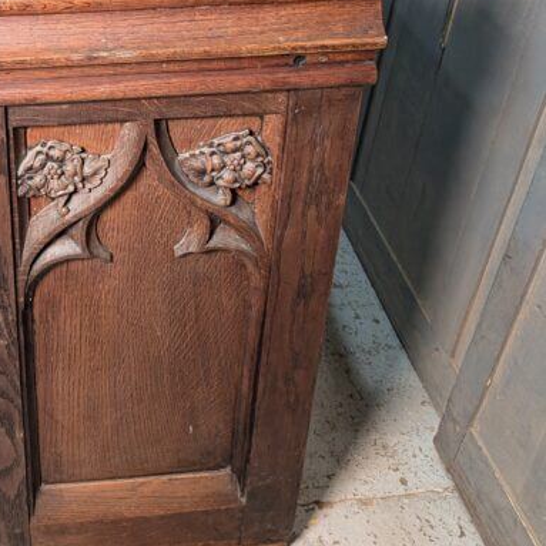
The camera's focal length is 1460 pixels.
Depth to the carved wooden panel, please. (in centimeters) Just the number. 164
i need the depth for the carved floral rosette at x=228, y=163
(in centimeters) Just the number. 154
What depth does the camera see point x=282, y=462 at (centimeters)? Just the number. 177
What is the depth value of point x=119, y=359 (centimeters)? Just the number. 169
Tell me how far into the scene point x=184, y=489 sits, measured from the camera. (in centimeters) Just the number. 180
